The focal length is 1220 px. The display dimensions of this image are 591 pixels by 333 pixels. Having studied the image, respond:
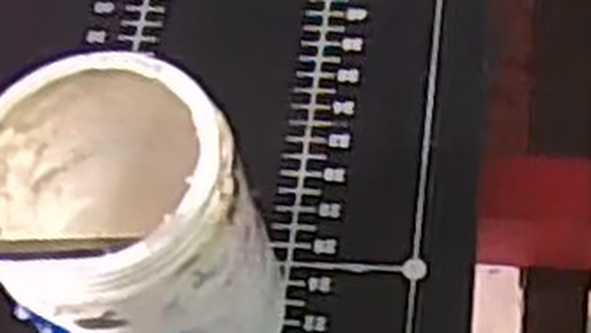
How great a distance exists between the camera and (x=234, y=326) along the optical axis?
1.656ft

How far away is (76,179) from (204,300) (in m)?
0.106

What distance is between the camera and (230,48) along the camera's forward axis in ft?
2.157

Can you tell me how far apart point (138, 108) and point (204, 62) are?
14.4cm

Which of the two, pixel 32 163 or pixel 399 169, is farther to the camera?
pixel 399 169

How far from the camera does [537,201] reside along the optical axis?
686mm

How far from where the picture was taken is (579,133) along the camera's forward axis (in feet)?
2.429

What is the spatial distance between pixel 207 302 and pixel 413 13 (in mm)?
245

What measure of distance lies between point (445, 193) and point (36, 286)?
22.3 cm

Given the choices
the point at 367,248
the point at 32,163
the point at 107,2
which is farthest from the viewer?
the point at 107,2

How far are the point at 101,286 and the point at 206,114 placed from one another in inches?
2.89

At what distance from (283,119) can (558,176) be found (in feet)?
0.552

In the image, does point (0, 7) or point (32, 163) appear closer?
point (32, 163)

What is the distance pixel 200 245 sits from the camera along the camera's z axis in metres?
0.445

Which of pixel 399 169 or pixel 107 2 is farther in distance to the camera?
pixel 107 2

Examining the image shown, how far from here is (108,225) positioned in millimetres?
558

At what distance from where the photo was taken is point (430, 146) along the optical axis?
23.95 inches

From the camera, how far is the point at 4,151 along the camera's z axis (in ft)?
1.617

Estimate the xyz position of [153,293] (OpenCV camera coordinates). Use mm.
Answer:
(-51, 46, 445)

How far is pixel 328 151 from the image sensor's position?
0.614m

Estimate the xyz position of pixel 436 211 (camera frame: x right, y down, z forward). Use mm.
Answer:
(68, 22, 585)

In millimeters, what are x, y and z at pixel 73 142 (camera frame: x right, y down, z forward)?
(-93, -10, 527)

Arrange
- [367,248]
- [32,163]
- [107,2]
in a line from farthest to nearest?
[107,2] > [367,248] > [32,163]
